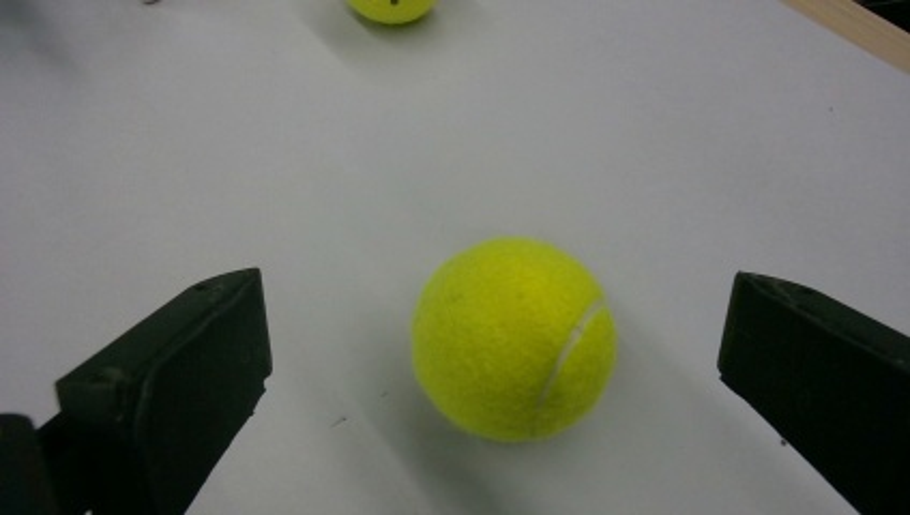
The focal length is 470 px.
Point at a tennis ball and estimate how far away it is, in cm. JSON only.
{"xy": [514, 333], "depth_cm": 12.5}
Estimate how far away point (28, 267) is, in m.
0.19
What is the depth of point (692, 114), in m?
0.26
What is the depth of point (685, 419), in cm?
18.2
